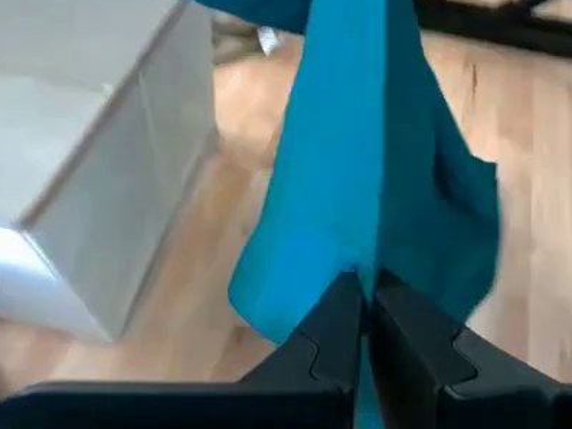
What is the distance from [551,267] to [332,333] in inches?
18.42

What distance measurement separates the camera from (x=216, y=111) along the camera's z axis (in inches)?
23.48

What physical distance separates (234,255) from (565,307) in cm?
32.8

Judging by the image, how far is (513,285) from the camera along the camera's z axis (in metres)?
0.45

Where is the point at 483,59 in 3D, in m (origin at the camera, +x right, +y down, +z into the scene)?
(0.286, -0.224, 0.651)

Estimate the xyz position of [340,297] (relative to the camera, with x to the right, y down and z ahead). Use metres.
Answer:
(0.010, 0.016, 0.087)

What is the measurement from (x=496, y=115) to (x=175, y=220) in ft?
1.38

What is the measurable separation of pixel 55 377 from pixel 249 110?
1.188ft

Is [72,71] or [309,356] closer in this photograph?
[309,356]

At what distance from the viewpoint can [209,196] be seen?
1.699 ft

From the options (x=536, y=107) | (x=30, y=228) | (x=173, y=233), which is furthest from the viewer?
(x=536, y=107)

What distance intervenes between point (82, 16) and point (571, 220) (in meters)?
0.56

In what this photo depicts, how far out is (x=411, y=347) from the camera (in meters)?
0.07

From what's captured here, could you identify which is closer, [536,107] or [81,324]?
[81,324]

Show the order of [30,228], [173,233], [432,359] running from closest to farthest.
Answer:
[432,359] → [30,228] → [173,233]

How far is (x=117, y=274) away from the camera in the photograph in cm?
40.1

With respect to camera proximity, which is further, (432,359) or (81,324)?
(81,324)

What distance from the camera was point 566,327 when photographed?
418 millimetres

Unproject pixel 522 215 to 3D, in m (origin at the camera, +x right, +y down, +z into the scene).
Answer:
(0.260, 0.001, 0.493)

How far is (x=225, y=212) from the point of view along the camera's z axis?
19.91 inches

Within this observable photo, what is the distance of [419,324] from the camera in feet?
0.24

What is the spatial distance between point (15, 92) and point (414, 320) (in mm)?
626

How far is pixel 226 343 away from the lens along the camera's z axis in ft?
1.38
